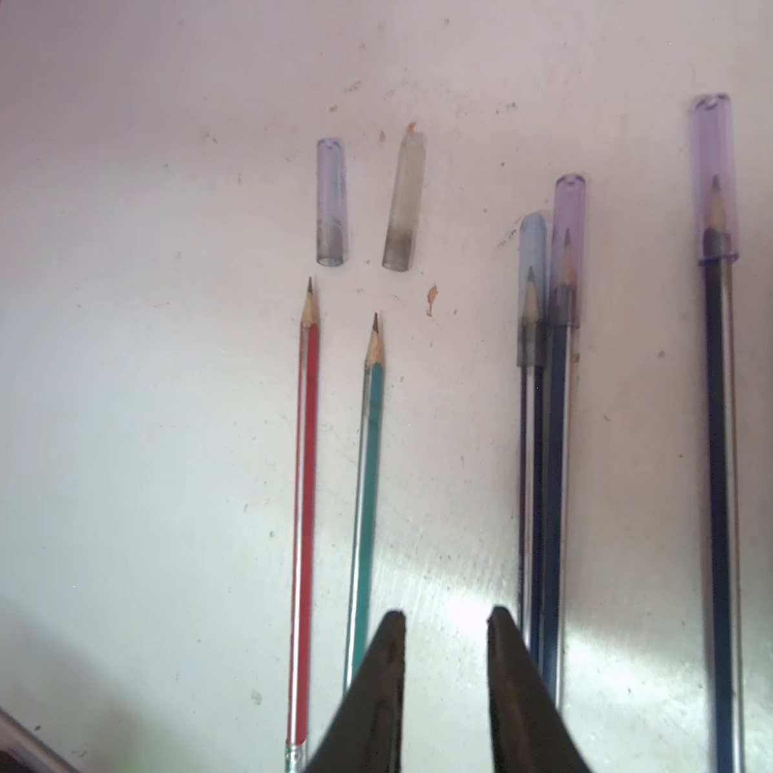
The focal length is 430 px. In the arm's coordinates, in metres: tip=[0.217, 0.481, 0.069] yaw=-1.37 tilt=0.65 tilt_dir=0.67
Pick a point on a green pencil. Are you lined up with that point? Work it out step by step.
Green pencil: at (369, 467)
Going straight down, the gripper lands at: (503, 562)
Gap right in the image ~ -0.051 m
Gap up in the image ~ 0.029 m
Image right, in the arm's axes = (cos(yaw), sin(yaw)) = (cos(-1.37), sin(-1.37)) = (0.199, -0.980)
Image up, in the arm's axes = (-sin(yaw), cos(yaw)) = (0.980, 0.199)
Move = gap right * image right + gap up * image up = -0.051 * (0.199, -0.980) + 0.029 * (0.980, 0.199) = (0.018, 0.056) m
Target = tip + move = (0.217, 0.481) + (0.018, 0.056) = (0.235, 0.537) m
Length of the move = sqrt(0.018**2 + 0.056**2) = 0.059 m
Lined up (within 0.02 m)? 0.059 >= 0.02, so no
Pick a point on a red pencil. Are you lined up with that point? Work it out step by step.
Red pencil: at (309, 508)
Going straight down, the gripper lands at: (503, 562)
Gap right in the image ~ -0.078 m
Gap up in the image ~ 0.013 m
Image right, in the arm's axes = (cos(yaw), sin(yaw)) = (cos(-1.37), sin(-1.37)) = (0.199, -0.980)
Image up, in the arm's axes = (-sin(yaw), cos(yaw)) = (0.980, 0.199)
Move = gap right * image right + gap up * image up = -0.078 * (0.199, -0.980) + 0.013 * (0.980, 0.199) = (-0.003, 0.079) m
Target = tip + move = (0.217, 0.481) + (-0.003, 0.079) = (0.214, 0.560) m
Length of the move = sqrt((-0.003)**2 + 0.079**2) = 0.079 m
Lined up (within 0.02 m)? 0.079 >= 0.02, so no
